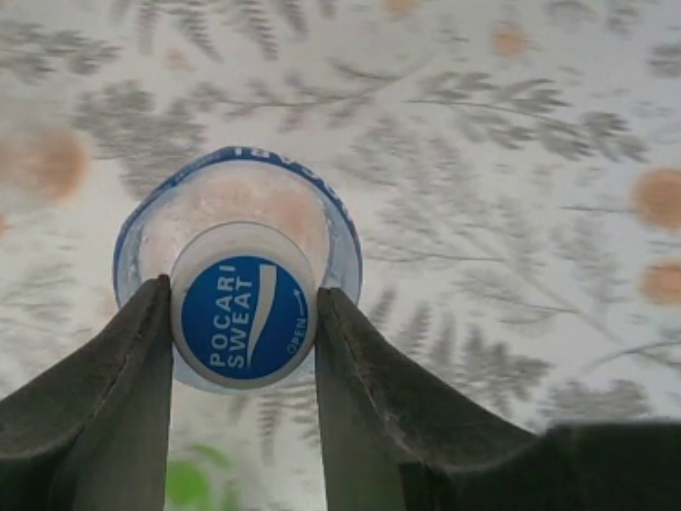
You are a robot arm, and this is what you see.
Input: What is the depth value of the spot at (x=447, y=24) (inches)?
Output: ~14.4 inches.
Input: How far does the camera sit from the spot at (x=489, y=328) (inches)?
Output: ~14.1 inches.
Input: Tell me how far into the scene the spot at (x=595, y=94) sits, measured from the camera. In inches, please.
Output: ~13.9 inches.
Input: Find the depth of the spot at (x=141, y=407). In inches, please.
Output: ~3.2 inches.
Input: Report the depth value at the spot at (x=286, y=295). In inches, please.
Output: ~5.5 inches.
